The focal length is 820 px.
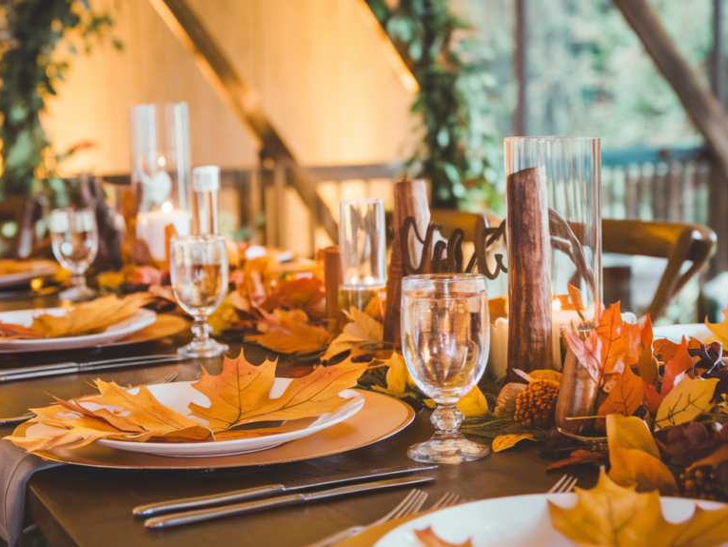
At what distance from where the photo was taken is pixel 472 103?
3380 millimetres

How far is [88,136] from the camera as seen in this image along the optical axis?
4.61 meters

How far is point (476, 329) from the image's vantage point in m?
0.63

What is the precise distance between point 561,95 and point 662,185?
1.29 metres

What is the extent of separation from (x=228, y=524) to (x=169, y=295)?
88 cm

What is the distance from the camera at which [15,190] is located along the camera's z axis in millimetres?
3184

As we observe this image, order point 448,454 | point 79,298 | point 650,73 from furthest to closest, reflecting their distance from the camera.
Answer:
point 650,73, point 79,298, point 448,454

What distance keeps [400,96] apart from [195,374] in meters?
4.18

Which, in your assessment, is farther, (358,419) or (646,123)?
(646,123)

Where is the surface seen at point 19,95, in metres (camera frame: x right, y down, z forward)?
(-1.33, -0.68, 3.13)

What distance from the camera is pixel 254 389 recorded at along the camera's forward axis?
0.69 m

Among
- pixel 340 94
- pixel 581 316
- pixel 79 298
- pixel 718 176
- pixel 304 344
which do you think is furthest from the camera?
pixel 340 94

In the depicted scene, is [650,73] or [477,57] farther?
[650,73]

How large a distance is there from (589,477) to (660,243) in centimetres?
98

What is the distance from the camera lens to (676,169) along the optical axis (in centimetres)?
378

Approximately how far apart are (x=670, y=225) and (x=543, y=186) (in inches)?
33.5

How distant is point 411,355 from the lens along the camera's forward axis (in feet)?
2.08

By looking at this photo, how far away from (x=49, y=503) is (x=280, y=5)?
476 cm

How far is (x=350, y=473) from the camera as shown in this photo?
606 millimetres

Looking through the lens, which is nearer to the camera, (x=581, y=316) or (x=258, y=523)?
(x=258, y=523)

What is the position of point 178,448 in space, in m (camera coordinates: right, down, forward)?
(-0.14, 0.13, 0.60)

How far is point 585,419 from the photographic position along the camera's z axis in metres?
0.62

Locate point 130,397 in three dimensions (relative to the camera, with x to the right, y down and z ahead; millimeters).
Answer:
(-190, 101, 661)
